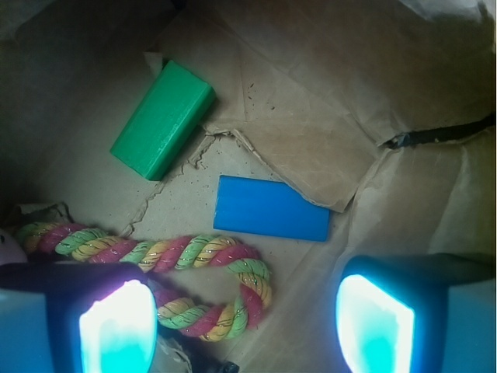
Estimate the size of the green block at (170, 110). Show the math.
Actual size ≈ 5.9 cm
Opposite edges: (133, 168), (194, 75)
Apparent size = √((194 − 133)² + (168 − 75)²) = 111 px
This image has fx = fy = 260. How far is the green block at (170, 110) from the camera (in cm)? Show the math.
Depth = focal length × actual size / apparent size = 260 × 5.9 / 111 = 13.8 cm
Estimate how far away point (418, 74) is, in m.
0.102
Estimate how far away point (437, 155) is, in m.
0.111
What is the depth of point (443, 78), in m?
0.092
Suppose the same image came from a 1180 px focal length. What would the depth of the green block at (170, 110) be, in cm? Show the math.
Depth = focal length × actual size / apparent size = 1180 × 5.9 / 111 = 62.7 cm
